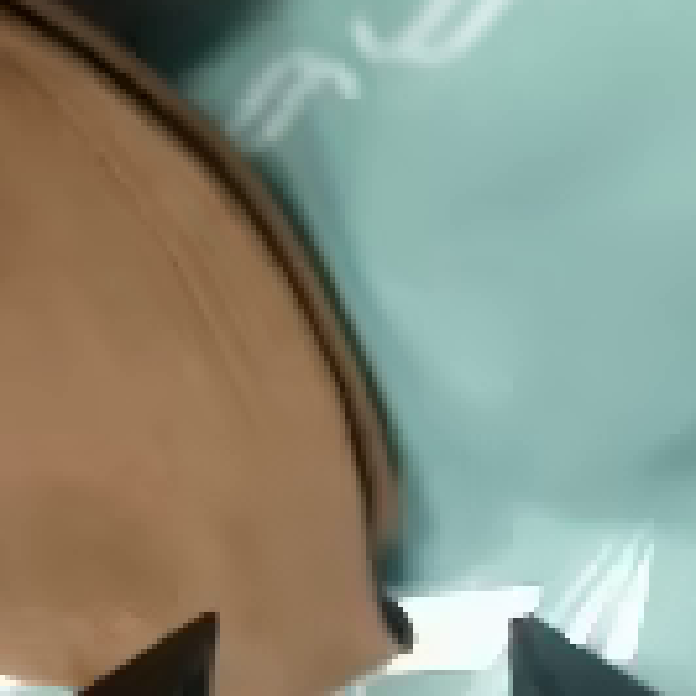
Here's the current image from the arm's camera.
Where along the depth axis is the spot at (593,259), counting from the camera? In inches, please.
6.6 in.

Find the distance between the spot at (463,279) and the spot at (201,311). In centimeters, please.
Looks like 5.3 cm.

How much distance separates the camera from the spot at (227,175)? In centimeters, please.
19.3 cm from the camera.

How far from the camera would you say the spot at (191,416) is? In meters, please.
0.228 m.

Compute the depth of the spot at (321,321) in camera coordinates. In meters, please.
Maybe 0.200 m.

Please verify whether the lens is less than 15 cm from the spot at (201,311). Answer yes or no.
no

